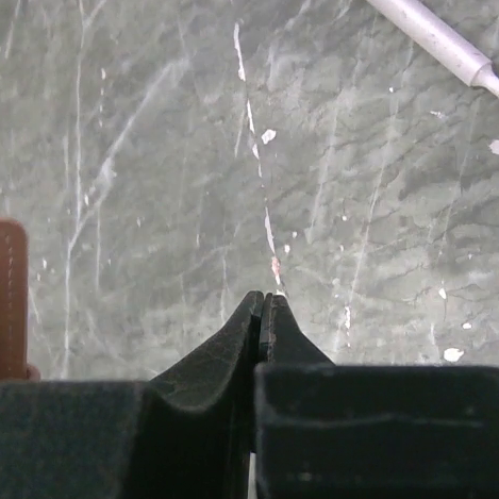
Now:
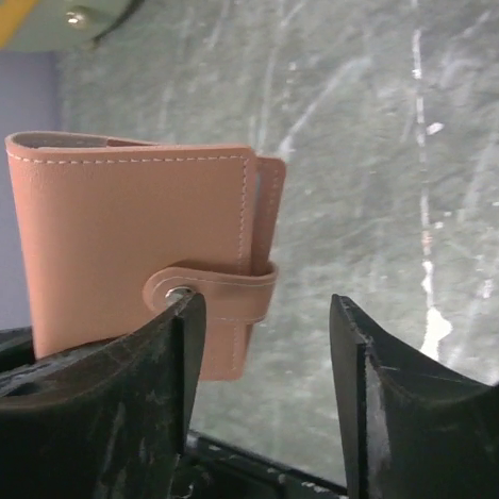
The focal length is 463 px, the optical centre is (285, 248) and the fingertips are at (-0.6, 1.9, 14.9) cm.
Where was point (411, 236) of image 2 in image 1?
[258, 264]
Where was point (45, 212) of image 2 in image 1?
out of view
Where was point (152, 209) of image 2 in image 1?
out of view
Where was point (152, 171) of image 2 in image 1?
out of view
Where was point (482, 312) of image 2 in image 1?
[346, 344]
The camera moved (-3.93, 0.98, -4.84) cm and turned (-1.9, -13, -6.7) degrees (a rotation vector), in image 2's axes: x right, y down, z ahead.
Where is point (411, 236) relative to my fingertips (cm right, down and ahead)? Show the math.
Same point in image 1: (258, 264)
Lens distortion: small
With the camera's turn undone = (258, 264) rotated by (1.9, 13, 6.7) degrees = (363, 252)
Shift in x = 363 - 411 = -48 px
Pixels from centre = 363 - 285 = 78 px
Depth = (focal length * move right - pixels from centre * move ahead) / shift = (463 * (-3.93) - 78 * (-4.84)) / (-48) = (-1819.59 - (-377.52)) / (-48) = -1442.07 / (-48) = 30.0 cm
Right of the camera = (x - centre x) * depth / focal length = (411 - 285) * 30.0 / 463 = 8.2 cm
Down from the camera = (y - centre y) * depth / focal length = (236 - 248) * 30.0 / 463 = -0.8 cm
From the fingertips = (right, down, depth) - fingertips = (8.2, -0.8, 30.0) - (-0.6, 1.9, 14.9) = (8.8, -2.7, 15.1) cm
Between the fingers? no
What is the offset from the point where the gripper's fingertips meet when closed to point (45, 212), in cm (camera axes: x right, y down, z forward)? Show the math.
Same point in image 1: out of view, so can't triangulate
Depth by eye ≈ 13.0 cm
Right of the camera = (x - centre x) * depth / focal length = (45 - 285) * 13.0 / 463 = -6.7 cm
Down from the camera = (y - centre y) * depth / focal length = (212 - 248) * 13.0 / 463 = -1.0 cm
From the fingertips = (right, down, depth) - fingertips = (-6.7, -1.0, 13.0) - (-0.6, 1.9, 14.9) = (-6.1, -2.9, -1.9) cm
Between the fingers? no
